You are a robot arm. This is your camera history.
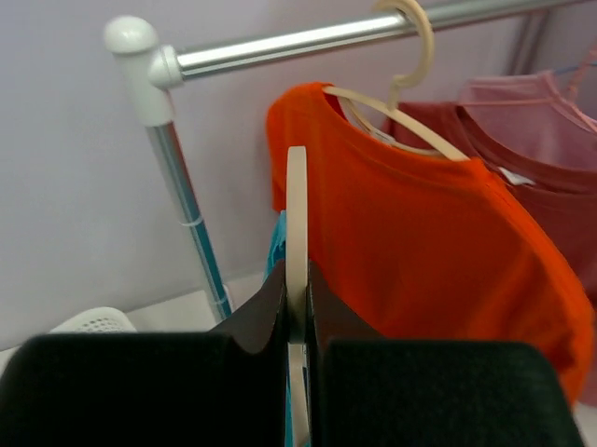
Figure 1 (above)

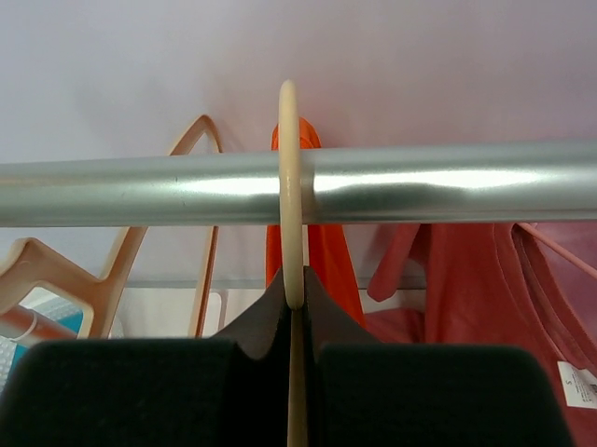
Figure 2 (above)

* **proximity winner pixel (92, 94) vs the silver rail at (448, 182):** The silver rail at (448, 182).
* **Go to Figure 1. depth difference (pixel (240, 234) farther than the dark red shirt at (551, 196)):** 287 millimetres.
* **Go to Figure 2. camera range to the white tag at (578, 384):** 222 millimetres.
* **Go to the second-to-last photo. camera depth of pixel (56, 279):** 615 millimetres.
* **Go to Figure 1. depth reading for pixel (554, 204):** 391 millimetres.
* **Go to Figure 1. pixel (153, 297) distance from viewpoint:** 723 millimetres.
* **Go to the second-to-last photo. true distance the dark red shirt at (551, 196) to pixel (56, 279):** 736 millimetres.
